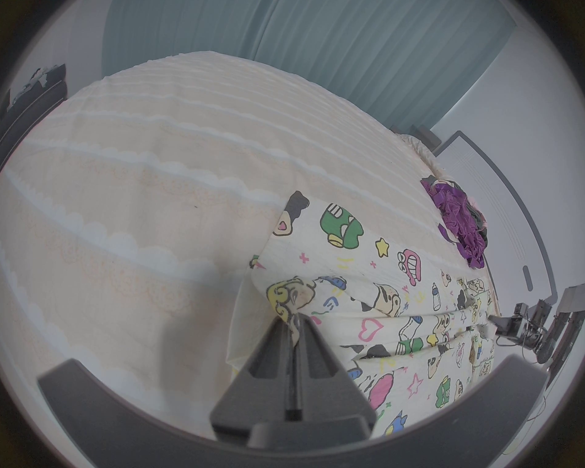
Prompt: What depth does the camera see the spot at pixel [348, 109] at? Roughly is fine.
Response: 63 cm

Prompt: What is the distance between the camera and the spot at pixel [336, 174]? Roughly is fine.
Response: 21 cm

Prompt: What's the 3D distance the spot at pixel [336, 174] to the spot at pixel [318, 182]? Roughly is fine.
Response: 5 cm

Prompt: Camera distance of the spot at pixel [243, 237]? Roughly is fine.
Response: 11 cm

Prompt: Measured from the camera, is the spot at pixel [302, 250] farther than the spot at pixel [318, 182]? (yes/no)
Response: no

